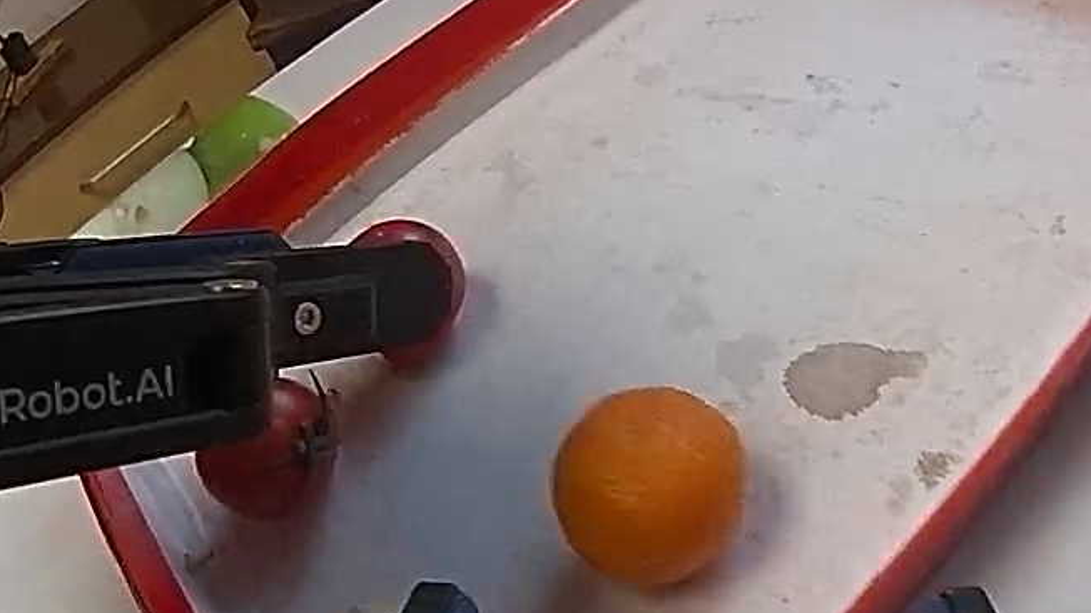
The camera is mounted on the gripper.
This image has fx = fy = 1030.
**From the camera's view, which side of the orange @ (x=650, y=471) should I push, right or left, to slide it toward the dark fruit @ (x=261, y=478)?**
right

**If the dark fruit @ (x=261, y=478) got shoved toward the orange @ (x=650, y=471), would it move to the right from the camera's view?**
yes

